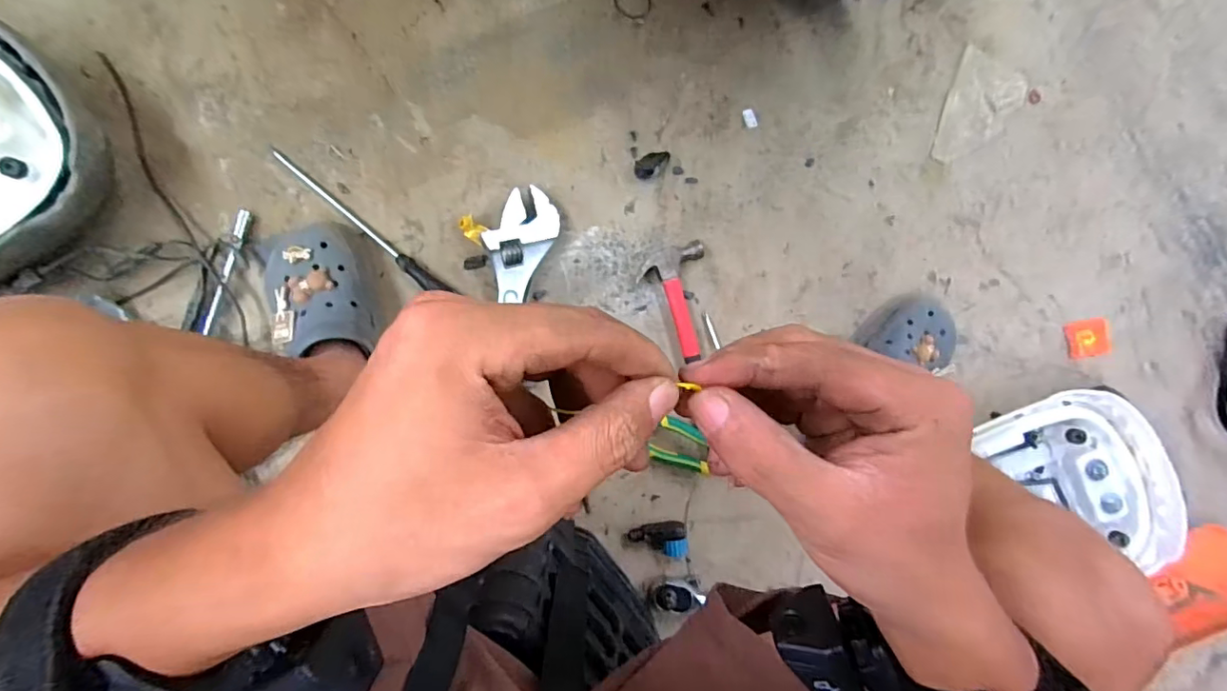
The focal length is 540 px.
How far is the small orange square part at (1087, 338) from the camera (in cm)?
76.8
